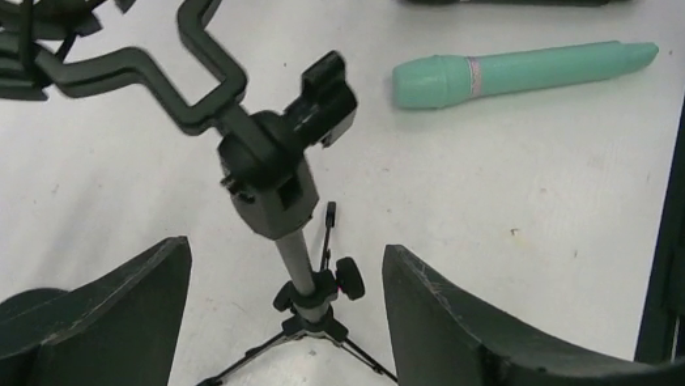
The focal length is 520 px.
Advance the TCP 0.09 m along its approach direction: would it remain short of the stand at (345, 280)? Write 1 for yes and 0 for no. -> 0
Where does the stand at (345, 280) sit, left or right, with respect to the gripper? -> Right.
